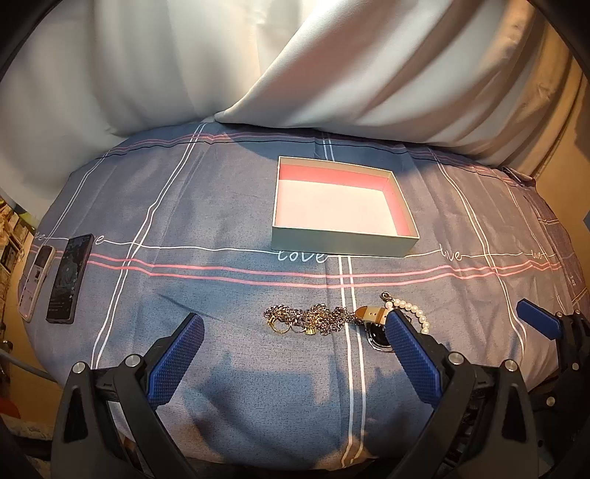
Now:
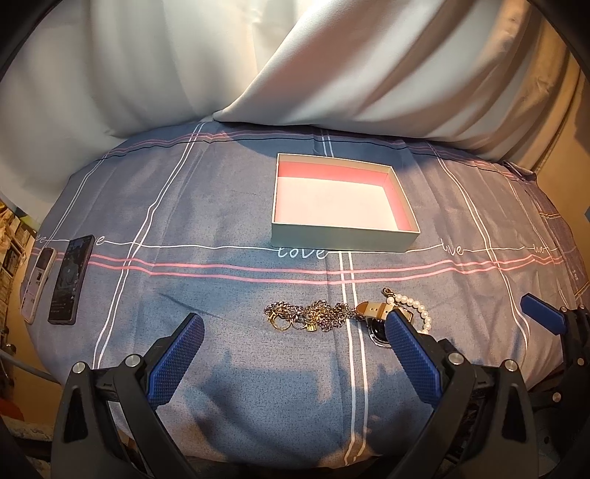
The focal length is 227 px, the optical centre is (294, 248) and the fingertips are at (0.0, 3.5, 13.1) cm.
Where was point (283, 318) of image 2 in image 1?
[282, 321]
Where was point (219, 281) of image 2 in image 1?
[219, 283]
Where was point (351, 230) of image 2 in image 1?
[350, 235]
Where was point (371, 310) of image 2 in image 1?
[370, 314]
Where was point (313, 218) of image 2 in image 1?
[313, 222]
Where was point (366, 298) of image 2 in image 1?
[365, 302]
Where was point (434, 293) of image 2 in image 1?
[432, 298]
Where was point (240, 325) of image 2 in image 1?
[240, 328]
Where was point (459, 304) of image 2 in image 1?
[457, 309]
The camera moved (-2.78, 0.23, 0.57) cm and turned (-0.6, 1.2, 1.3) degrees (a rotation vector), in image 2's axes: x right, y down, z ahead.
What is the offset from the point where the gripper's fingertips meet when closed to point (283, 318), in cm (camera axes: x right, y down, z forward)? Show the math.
Same point in image 1: (282, 321)
Lens distortion: small
Corrected for the turn = (282, 321) rotated by (0.6, -1.2, -1.3) degrees = (279, 319)
Parallax in x = 279 - 283 = -4 px, too small to triangulate
Depth by eye ≈ 24.5 cm
Right of the camera ≈ -1.2 cm
Down from the camera ≈ 7.8 cm
Offset = (right, down, depth) - fingertips = (-1.2, 7.8, 24.5) - (0.0, 3.5, 13.1) = (-1.2, 4.3, 11.4) cm
Is that point where the fingertips would close? no
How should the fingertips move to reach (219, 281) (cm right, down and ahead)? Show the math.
Same point in image 1: (219, 283)
Lens distortion: too large to triangulate
Depth by eye ≈ 26.4 cm
Right of the camera ≈ -9.0 cm
Down from the camera ≈ 4.0 cm
Offset = (right, down, depth) - fingertips = (-9.0, 4.0, 26.4) - (0.0, 3.5, 13.1) = (-9.0, 0.5, 13.3) cm
Is that point where the fingertips would close? no
